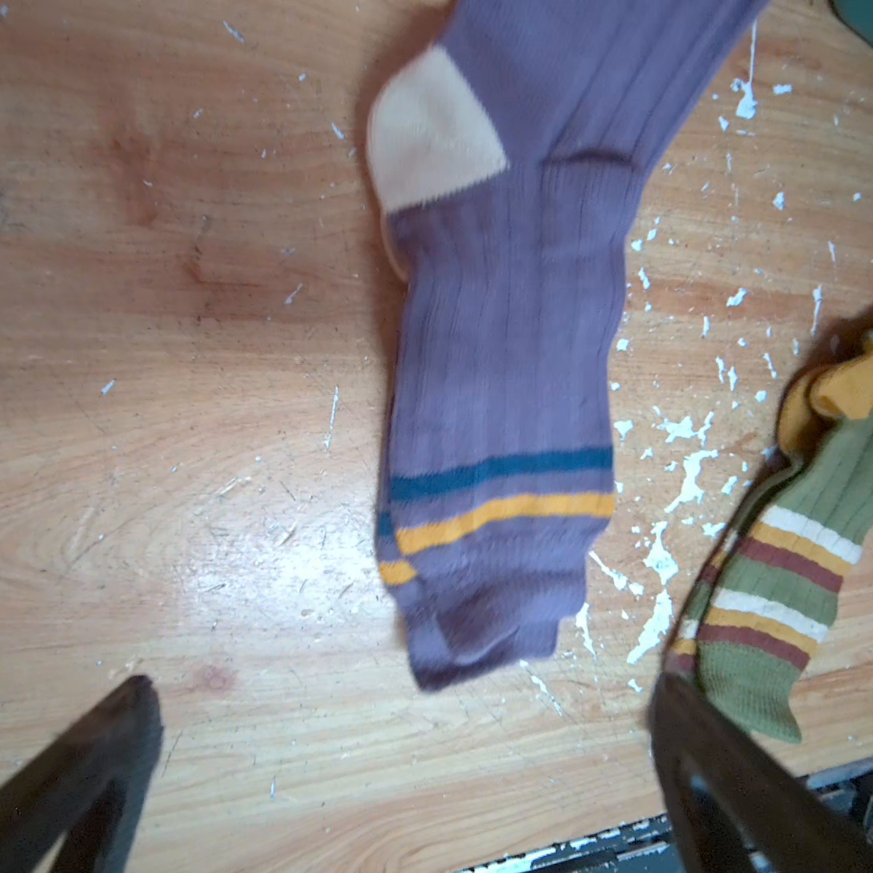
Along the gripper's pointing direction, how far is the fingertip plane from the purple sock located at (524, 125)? around 13.6 cm
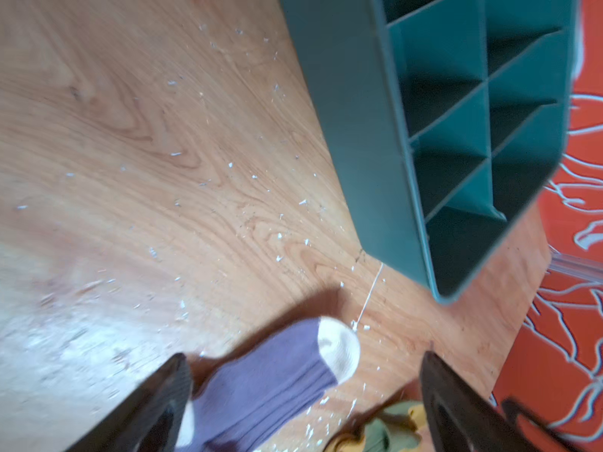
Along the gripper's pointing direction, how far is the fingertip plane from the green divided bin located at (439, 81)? around 18.1 cm
